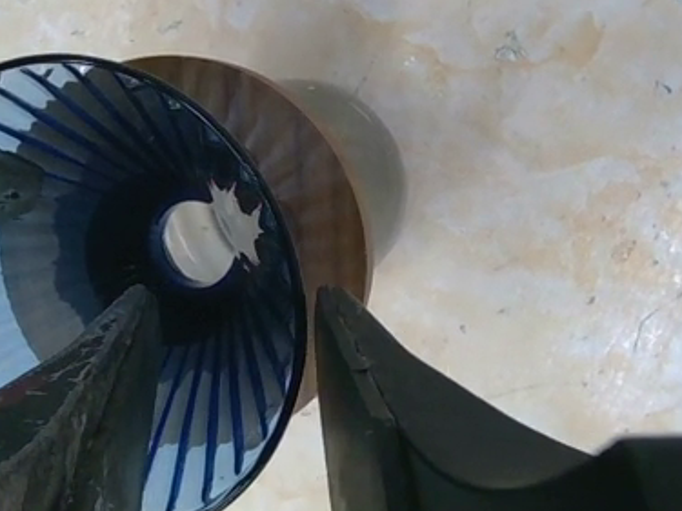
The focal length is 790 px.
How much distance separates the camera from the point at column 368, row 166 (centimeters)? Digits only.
32.0
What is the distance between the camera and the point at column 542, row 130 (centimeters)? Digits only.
31.0
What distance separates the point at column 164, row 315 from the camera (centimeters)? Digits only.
20.7
